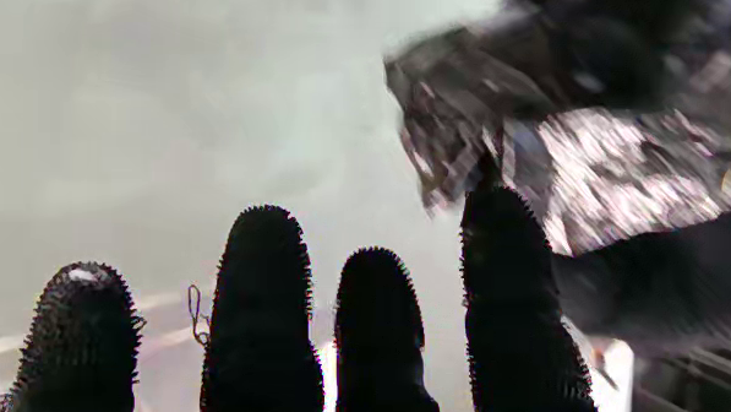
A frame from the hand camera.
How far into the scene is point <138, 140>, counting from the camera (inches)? Approximately 23.5 inches
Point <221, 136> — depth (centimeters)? Approximately 64.8 centimeters
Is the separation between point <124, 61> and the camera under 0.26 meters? No
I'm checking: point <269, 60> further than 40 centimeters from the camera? Yes
